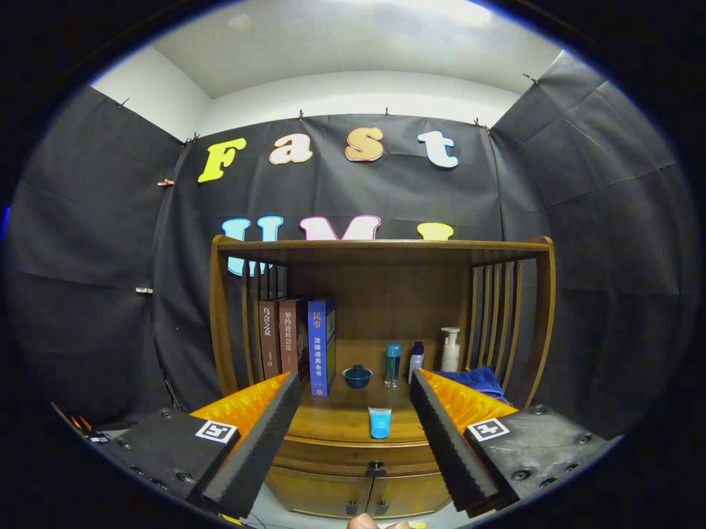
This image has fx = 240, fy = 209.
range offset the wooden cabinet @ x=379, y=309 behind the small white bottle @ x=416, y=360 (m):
0.113
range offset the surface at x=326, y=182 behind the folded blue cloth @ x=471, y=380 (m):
0.601
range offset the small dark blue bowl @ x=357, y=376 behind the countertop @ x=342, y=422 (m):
0.170
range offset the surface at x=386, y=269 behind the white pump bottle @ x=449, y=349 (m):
0.136
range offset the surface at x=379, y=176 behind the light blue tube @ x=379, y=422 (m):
0.653
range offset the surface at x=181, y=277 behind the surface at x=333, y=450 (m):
0.708
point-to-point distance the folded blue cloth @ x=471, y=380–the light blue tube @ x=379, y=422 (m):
0.219
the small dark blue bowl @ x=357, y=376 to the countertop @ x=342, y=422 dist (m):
0.176
